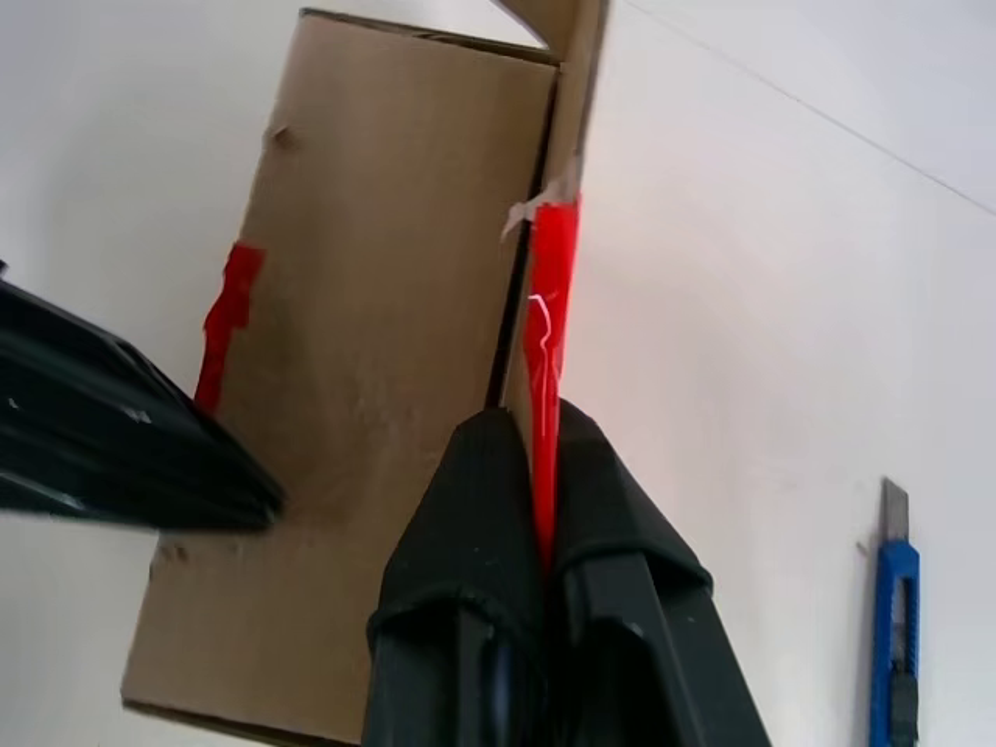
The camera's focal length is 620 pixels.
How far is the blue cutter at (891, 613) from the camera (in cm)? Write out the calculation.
Real span ≈ 1.6 cm
Edge pixels: (875, 613), (917, 613)
Span in the image = 917 − 875 = 42 px
Distance = focal length × real span ÷ span in the image = 620 × 1.6 ÷ 42 = 23.6 cm
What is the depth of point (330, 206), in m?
0.14
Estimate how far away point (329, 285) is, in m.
0.13
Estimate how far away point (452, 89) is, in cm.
13.8
